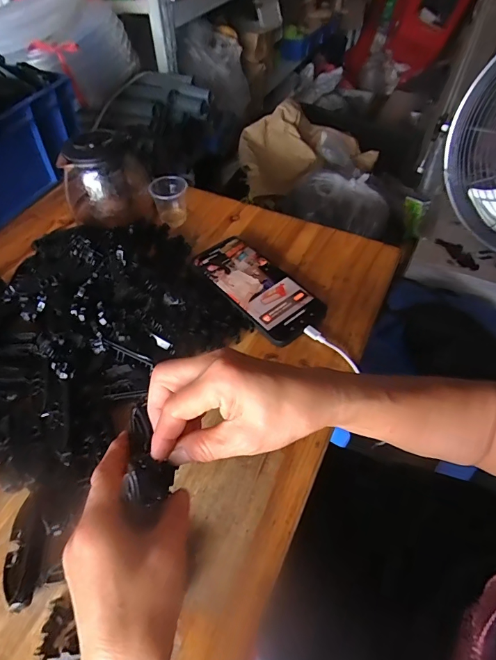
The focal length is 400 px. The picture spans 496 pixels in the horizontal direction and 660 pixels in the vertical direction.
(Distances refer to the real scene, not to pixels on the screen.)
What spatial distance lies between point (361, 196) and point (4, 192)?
0.66 meters

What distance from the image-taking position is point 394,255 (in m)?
0.50

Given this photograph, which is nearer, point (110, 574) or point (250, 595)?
point (110, 574)

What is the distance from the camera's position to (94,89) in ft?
3.27

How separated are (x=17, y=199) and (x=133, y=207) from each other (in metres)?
0.18

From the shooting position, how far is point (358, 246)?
51.3 cm

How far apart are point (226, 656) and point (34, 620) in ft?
0.46

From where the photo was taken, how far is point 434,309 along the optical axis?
2.274ft

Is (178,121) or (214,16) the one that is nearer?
(178,121)

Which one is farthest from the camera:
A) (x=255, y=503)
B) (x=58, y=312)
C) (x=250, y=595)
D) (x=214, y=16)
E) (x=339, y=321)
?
(x=214, y=16)

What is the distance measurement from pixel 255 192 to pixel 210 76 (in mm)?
532

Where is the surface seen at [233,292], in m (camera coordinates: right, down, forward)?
(-0.016, -0.043, 0.453)

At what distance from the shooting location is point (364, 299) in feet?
1.52

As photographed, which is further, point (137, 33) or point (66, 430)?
point (137, 33)

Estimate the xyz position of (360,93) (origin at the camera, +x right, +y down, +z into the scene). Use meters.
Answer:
(0.604, -1.277, 2.117)

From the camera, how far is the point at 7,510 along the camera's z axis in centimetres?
33.0

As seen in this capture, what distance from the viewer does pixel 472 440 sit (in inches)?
12.80

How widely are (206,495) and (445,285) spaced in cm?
71.6

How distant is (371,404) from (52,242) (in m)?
0.42

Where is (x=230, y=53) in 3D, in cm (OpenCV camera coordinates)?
(-5.4, -87.0, 123.1)

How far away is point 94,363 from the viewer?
38.4cm

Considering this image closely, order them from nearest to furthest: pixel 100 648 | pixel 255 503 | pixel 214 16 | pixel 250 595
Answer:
pixel 100 648
pixel 250 595
pixel 255 503
pixel 214 16

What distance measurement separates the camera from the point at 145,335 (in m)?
0.40
